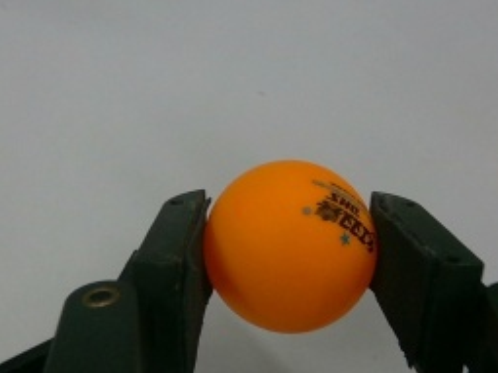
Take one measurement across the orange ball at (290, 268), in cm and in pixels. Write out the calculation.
Actual size ~ 3.6 cm
Edge pixels: (290, 161), (290, 332)
Apparent size = 332 - 161 = 171 px
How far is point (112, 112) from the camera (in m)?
0.197
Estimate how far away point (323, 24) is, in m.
0.240
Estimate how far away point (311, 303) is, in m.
0.083
